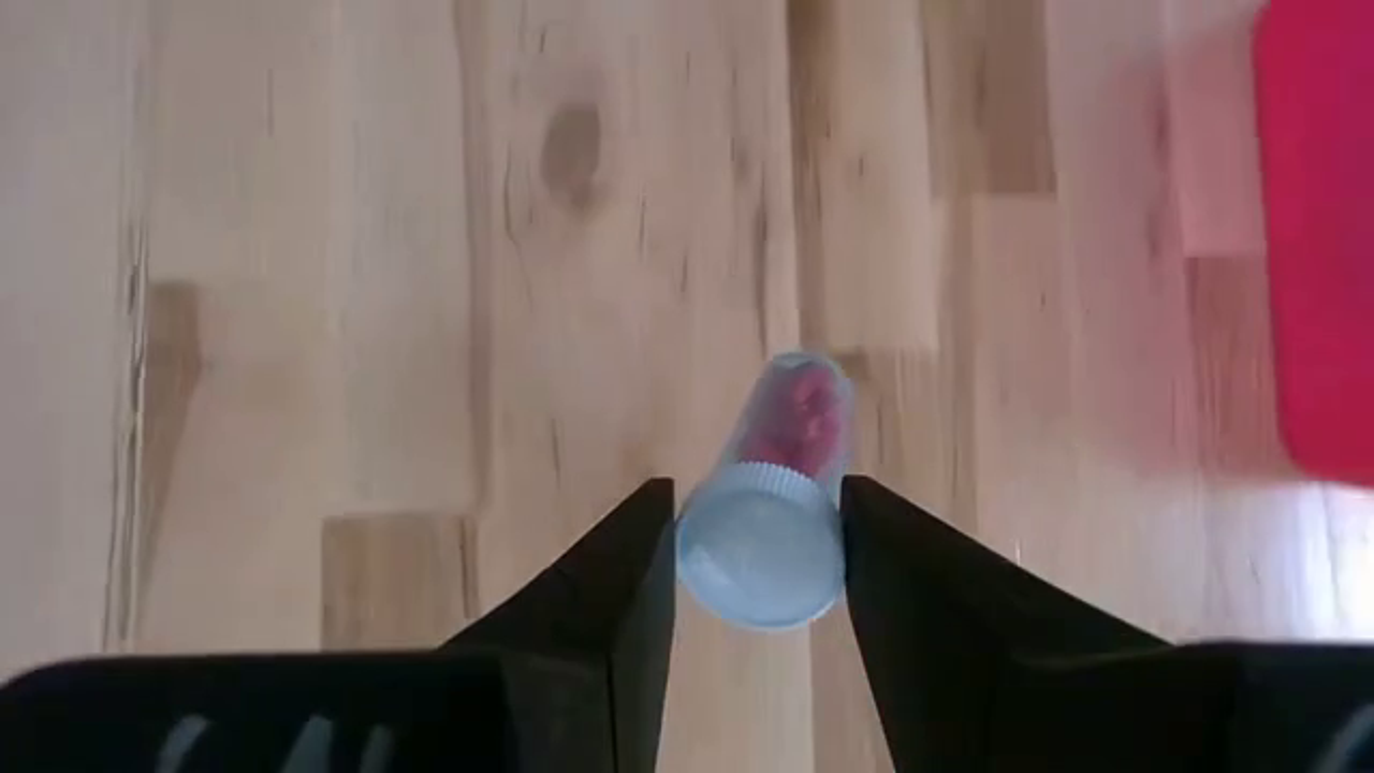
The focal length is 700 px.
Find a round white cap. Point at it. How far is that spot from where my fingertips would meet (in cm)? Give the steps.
Where the fingertips would meet: pixel (771, 506), depth ≈ 10.9 cm
Round white cap: pixel (761, 544), depth ≈ 10.3 cm
Ahead = object depth - fingertip depth = 10.3 - 10.9 = -0.6 cm
Right of the fingertips ≈ -0.2 cm
Down from the fingertips ≈ 0.5 cm
Total distance = √(ahead² + right² + down²) = √((-0.6)² + (-0.2)² + 0.5²) = 0.8 cm
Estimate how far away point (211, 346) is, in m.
0.18
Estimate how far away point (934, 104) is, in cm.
21.6
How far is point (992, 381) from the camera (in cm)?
21.1
